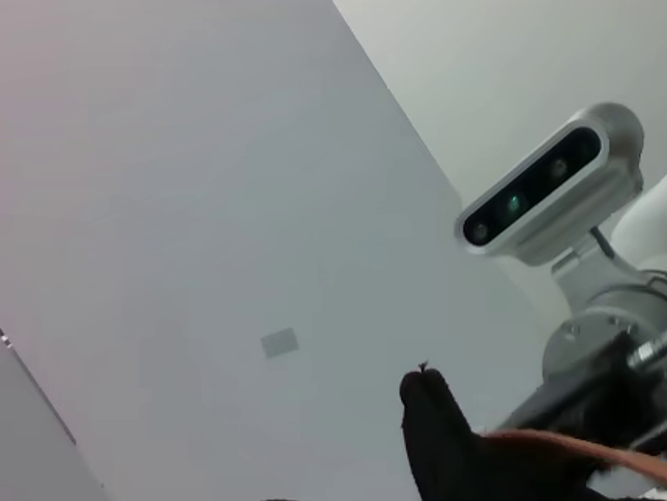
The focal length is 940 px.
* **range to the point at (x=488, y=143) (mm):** 1705
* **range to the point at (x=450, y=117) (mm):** 1711
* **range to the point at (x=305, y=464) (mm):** 850
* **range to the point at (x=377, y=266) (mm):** 844
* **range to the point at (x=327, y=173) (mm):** 844
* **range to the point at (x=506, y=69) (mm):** 1693
